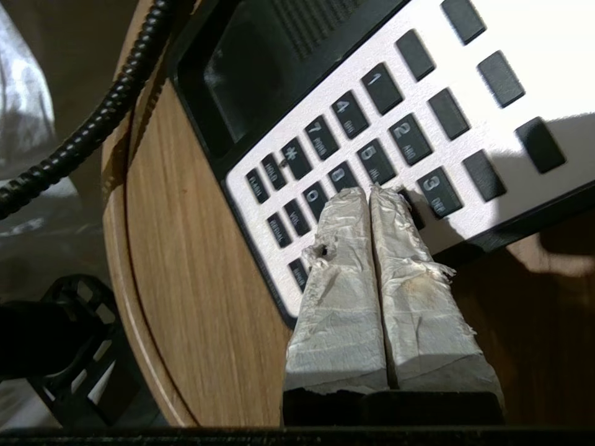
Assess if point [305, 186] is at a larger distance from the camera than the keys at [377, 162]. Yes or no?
yes
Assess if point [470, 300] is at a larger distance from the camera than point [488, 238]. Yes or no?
yes
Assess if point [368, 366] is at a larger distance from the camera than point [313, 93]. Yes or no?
no
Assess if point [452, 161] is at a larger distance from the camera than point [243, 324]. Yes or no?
no
